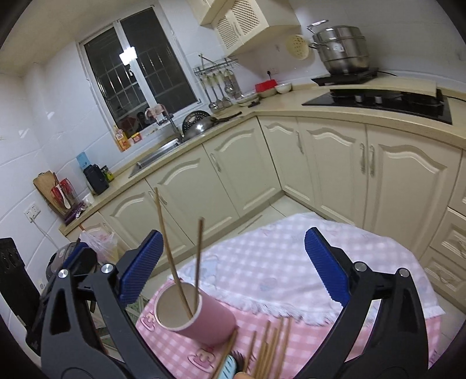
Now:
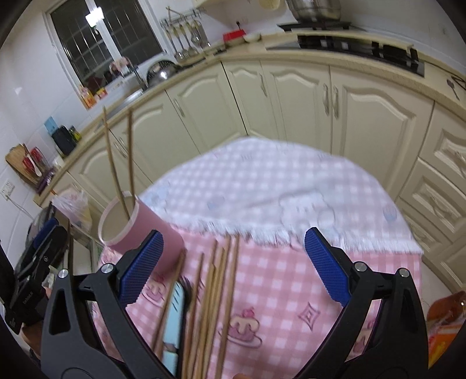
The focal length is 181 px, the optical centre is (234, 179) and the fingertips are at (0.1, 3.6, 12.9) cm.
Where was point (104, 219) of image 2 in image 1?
[158, 300]
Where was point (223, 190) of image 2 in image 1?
[275, 272]
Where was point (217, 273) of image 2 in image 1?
[269, 348]
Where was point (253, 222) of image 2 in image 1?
[305, 306]
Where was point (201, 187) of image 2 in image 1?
[252, 267]
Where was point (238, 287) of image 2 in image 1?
[287, 360]
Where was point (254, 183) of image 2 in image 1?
[306, 267]
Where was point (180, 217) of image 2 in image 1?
[232, 295]
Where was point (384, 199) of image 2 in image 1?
[419, 273]
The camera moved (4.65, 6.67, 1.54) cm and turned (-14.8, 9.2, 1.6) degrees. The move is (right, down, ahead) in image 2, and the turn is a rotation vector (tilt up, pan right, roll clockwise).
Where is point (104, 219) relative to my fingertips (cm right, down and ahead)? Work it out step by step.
Same point in image 1: (158, 300)
Lens distortion: too large to triangulate
Depth by eye ≈ 20.3 cm
Right of the camera ≈ -18.6 cm
Down from the camera ≈ 5.7 cm
Offset = (right, down, depth) - fingertips = (-18.6, 5.7, 20.3) - (0.1, 3.6, 12.9) = (-18.7, 2.1, 7.4) cm
Between the fingers? no
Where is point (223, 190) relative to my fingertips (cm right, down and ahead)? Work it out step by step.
Same point in image 1: (275, 272)
Lens distortion: too large to triangulate
Depth by eye ≈ 30.8 cm
Right of the camera = (x - centre x) × depth / focal length = (223 - 234) × 30.8 / 181 = -1.9 cm
Down from the camera = (y - centre y) × depth / focal length = (190 - 179) × 30.8 / 181 = 1.9 cm
Offset = (right, down, depth) - fingertips = (-1.9, 1.9, 30.8) - (0.1, 3.6, 12.9) = (-2.0, -1.7, 17.9) cm
Between the fingers? no
